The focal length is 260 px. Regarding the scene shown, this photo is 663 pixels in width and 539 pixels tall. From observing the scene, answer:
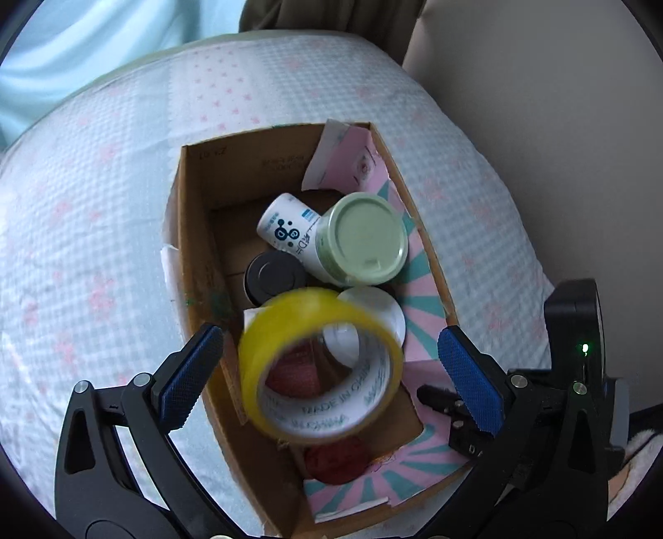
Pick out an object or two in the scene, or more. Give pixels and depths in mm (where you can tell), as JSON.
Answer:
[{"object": "white round lid", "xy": [375, 311]}, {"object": "open cardboard box", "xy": [195, 232], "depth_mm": 173}, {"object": "pink-and-teal sheet", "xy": [423, 269], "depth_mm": 188}, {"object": "black lid", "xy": [276, 275], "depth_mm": 208}, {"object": "yellow tape roll", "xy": [321, 367]}, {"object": "pale green lidded jar", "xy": [365, 240], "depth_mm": 186}]

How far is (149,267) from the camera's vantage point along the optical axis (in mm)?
230

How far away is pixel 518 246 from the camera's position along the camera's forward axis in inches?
13.75

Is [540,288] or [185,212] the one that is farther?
[540,288]

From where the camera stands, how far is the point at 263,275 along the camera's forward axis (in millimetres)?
206

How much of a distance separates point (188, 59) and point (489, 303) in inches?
27.50

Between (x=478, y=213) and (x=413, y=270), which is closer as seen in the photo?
(x=413, y=270)

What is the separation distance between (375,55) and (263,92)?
0.33 m

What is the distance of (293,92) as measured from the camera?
358mm

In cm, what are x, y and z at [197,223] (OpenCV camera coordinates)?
(-10.7, -2.6, 18.5)

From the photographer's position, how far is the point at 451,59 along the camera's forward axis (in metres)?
0.50

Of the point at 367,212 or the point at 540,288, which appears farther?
the point at 540,288

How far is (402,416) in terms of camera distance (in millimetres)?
220

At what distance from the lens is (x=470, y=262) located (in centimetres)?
31.3

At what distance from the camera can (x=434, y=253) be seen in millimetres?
178

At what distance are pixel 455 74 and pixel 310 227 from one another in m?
0.67

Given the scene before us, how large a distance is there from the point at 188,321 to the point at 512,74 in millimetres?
735

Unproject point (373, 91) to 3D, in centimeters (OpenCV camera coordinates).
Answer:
(7.9, -30.6, 40.1)
